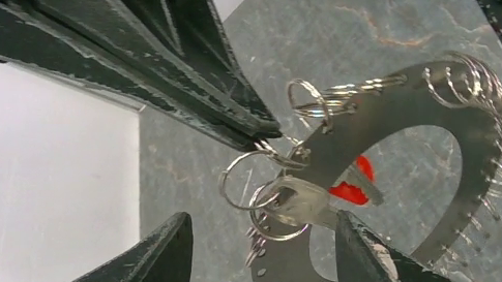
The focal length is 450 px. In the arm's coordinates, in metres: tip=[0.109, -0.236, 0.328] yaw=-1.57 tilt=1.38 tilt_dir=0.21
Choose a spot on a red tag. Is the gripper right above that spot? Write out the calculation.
Red tag: pixel (347, 191)
Going straight down, the gripper lands at: (303, 232)
Gap right in the picture ≈ 0.010 m
Gap up in the picture ≈ 0.017 m
Picture right, in the arm's axes = (cos(yaw), sin(yaw)) = (cos(-1.57), sin(-1.57)) = (0.001, -1.000)
Picture up, in the arm's axes = (-sin(yaw), cos(yaw)) = (1.000, 0.001)
Move = gap right × picture right + gap up × picture up = 0.010 × (0.001, -1.000) + 0.017 × (1.000, 0.001) = (0.017, -0.010) m
Goal = tip + move = (0.109, -0.236) + (0.017, -0.010) = (0.126, -0.246) m
Distance to move = √(0.017² + (-0.010)²) = 0.01972 m
Lined up (within 0.02 m)? 0.01972 < 0.02, so yes
